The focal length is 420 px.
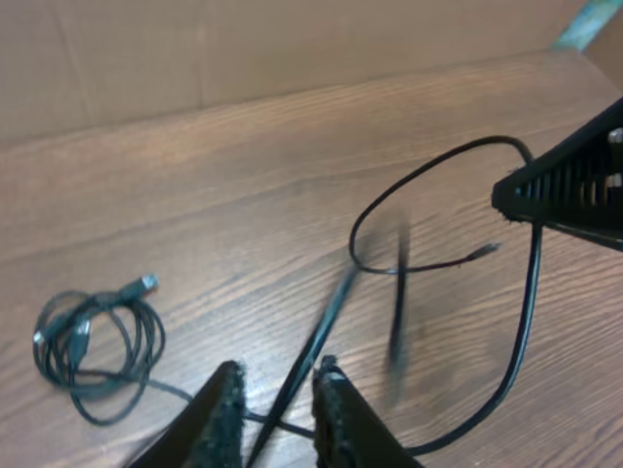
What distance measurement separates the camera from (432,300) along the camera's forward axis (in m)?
0.494

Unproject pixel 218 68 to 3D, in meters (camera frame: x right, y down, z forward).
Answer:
(-0.121, -0.215, 0.542)

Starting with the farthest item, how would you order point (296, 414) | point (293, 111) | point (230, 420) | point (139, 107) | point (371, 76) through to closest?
point (371, 76), point (293, 111), point (139, 107), point (296, 414), point (230, 420)

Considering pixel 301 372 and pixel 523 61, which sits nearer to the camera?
pixel 301 372

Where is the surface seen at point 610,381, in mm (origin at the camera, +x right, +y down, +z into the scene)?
(333, 165, 487)

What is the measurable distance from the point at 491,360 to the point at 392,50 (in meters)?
0.461

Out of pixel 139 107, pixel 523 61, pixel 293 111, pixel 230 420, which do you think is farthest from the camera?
pixel 523 61

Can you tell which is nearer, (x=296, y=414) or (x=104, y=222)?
(x=296, y=414)

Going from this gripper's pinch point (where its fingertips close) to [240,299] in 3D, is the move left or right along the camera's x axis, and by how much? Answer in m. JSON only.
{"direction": "left", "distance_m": 0.069}

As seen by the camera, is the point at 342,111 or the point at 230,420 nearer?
the point at 230,420

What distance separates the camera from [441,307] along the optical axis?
492mm

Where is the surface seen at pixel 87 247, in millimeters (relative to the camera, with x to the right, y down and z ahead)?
(-244, 15, 444)

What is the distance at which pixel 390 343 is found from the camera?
457mm

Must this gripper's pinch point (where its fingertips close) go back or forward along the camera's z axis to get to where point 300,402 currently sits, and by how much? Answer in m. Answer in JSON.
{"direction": "forward", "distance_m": 0.313}

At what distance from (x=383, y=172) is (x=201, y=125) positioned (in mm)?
255

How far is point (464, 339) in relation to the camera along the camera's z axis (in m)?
0.477

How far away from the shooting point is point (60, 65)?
0.447m

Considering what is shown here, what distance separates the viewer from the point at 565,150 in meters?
0.209

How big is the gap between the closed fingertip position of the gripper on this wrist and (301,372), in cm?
34.4

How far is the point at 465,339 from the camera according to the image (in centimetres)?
47.7

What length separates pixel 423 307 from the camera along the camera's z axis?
488mm

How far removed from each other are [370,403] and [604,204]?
30.3 centimetres

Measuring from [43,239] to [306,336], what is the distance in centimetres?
30.2

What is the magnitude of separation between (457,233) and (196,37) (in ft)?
1.322

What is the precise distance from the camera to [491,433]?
430mm

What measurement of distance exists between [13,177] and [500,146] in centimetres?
66.3

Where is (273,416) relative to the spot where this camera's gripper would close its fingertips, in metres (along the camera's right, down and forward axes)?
(-0.030, 0.139, 0.301)
